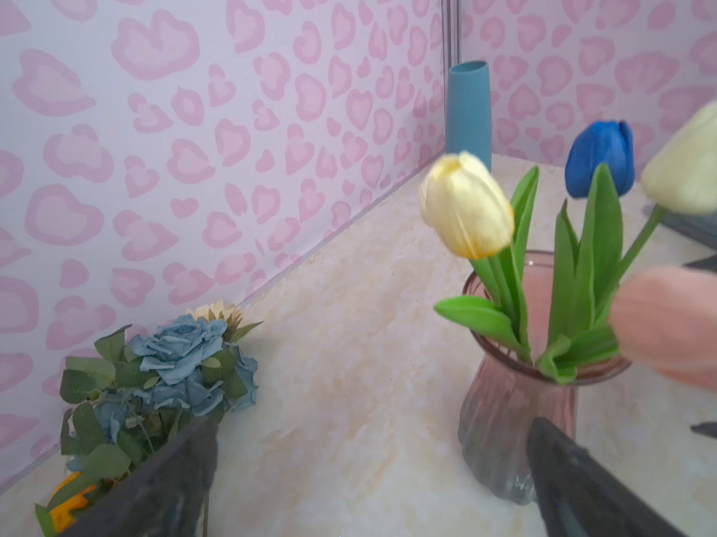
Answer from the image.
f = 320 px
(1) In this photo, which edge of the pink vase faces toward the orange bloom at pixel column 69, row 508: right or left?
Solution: left
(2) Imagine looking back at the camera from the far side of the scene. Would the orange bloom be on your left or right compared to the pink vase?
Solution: right
